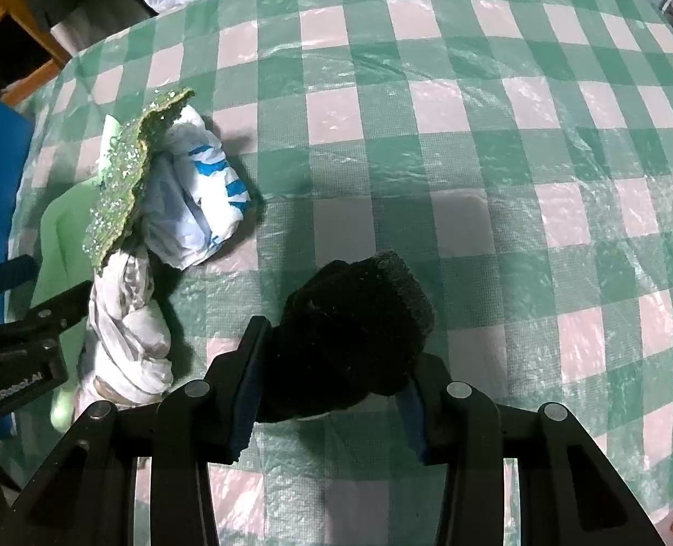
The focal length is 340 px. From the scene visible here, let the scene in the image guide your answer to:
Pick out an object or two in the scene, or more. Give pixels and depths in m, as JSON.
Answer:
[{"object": "worktop", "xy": [505, 136], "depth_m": 0.157}, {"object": "black fuzzy cloth", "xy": [353, 326], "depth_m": 0.088}]

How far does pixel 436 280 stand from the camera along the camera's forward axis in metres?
0.154

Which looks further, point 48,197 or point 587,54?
point 48,197

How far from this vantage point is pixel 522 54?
155 millimetres

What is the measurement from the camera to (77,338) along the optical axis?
16.0 cm

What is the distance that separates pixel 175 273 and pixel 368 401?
120mm

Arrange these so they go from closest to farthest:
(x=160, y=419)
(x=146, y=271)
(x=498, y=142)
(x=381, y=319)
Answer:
(x=160, y=419)
(x=381, y=319)
(x=146, y=271)
(x=498, y=142)

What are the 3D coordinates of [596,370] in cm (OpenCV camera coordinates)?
(13.4, 5.4, 13.0)

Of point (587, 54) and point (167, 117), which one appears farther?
point (587, 54)

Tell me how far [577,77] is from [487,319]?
17.0 cm

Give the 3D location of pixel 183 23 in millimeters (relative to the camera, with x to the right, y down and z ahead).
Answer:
(-115, -185, 181)

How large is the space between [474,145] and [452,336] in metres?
0.099

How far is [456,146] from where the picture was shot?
0.528ft

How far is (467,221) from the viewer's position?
15.6 centimetres

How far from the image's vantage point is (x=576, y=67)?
149mm

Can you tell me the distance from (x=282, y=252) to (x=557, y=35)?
0.237 m

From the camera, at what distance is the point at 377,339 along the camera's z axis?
87mm

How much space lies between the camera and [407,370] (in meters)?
0.088
